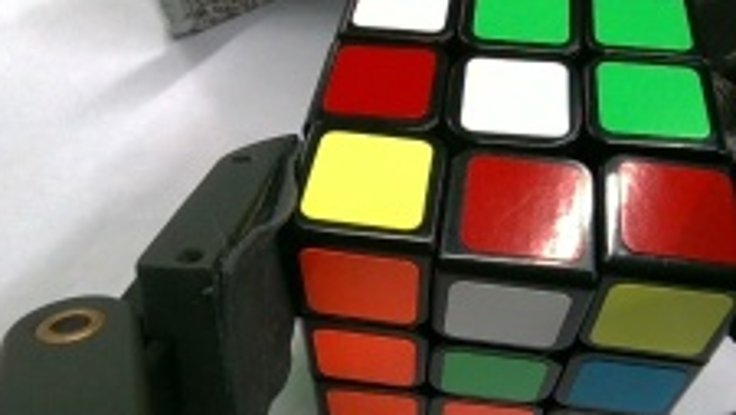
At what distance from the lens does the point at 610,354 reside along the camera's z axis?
8.9cm

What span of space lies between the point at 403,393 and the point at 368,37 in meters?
0.052

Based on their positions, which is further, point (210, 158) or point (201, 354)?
point (210, 158)

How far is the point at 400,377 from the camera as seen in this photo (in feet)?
0.331

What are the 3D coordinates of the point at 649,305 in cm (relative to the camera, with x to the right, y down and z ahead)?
(3.3, 1.1, 8.1)

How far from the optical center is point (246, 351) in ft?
0.249

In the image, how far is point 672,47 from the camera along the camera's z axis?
9.7 cm

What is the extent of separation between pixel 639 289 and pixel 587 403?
28mm

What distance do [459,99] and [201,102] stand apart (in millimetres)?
85

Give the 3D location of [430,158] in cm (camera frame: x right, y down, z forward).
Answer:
(0.8, -0.6, 8.7)

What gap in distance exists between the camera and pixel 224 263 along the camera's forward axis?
0.070m

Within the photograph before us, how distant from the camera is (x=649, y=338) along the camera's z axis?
0.085 m

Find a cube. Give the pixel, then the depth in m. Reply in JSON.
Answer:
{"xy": [518, 214], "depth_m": 0.083}

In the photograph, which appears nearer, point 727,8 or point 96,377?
point 96,377

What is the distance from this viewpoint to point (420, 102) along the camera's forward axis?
93 millimetres

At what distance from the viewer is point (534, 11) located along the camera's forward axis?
102mm

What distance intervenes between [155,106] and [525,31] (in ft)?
0.295

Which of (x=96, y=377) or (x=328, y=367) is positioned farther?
(x=328, y=367)
